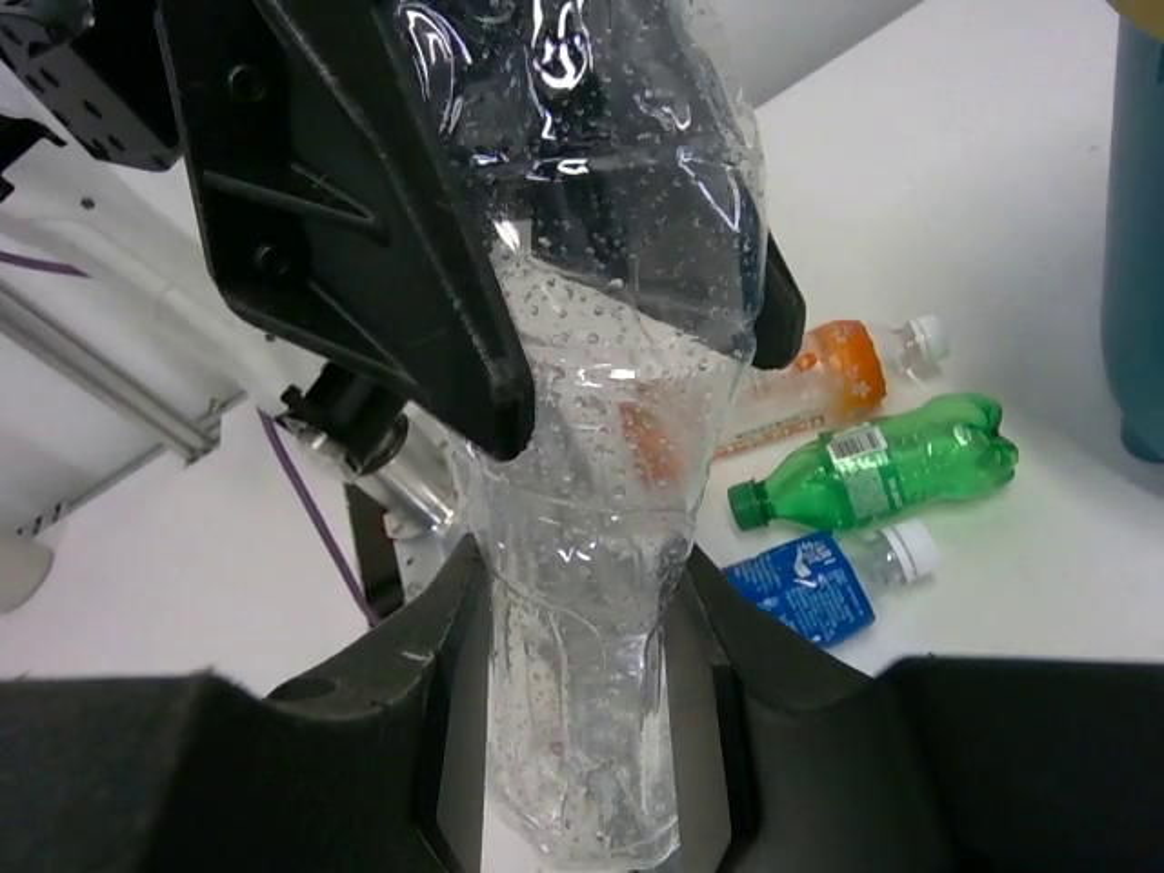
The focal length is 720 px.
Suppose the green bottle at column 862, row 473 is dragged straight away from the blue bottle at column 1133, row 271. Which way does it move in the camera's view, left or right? Left.
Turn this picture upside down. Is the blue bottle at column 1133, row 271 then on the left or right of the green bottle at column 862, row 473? Left.
